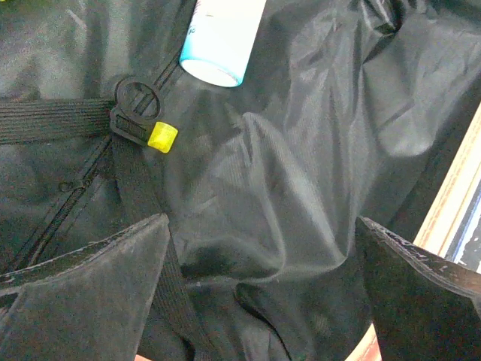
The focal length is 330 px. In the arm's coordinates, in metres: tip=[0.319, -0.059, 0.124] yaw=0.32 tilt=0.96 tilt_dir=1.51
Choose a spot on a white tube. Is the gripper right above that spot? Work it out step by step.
White tube: at (226, 19)
Going straight down, the gripper lands at: (205, 204)
Gap right in the picture ~ 0.008 m
Gap up in the picture ~ 0.123 m
Picture right, in the arm's axes = (cos(yaw), sin(yaw)) = (cos(0.32), sin(0.32)) = (0.949, 0.315)
Picture up, in the arm's axes = (-sin(yaw), cos(yaw)) = (-0.315, 0.949)
Move = gap right * picture right + gap up * picture up = 0.008 * (0.949, 0.315) + 0.123 * (-0.315, 0.949) = (-0.031, 0.119) m
Target = tip + move = (0.319, -0.059) + (-0.031, 0.119) = (0.288, 0.060) m
Length of the move = sqrt((-0.031)**2 + 0.119**2) = 0.123 m
Lined up (within 0.02 m)? 0.123 >= 0.02, so no
